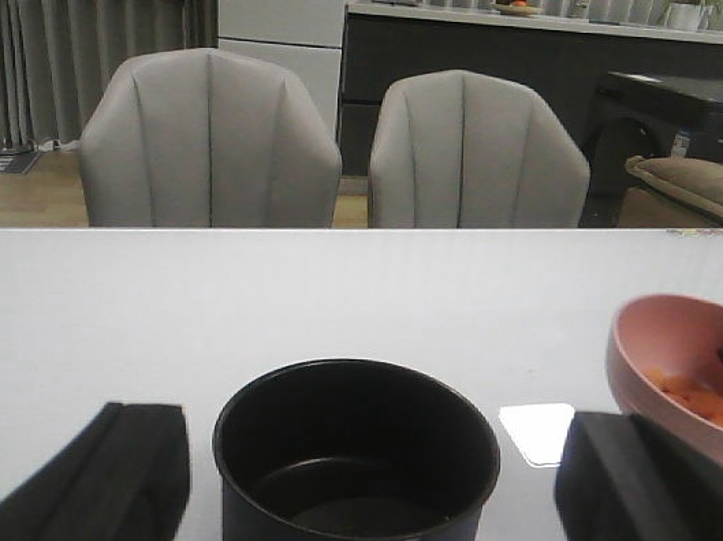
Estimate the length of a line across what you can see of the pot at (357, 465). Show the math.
Physical size: about 14.4 cm
Opposite edges: (222, 506), (481, 508)
Size in the image = sqrt((481 - 222)^2 + (508 - 506)^2) = 259 px
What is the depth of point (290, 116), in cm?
129.2
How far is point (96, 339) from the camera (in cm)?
63.2
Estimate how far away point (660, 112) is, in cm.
201.0
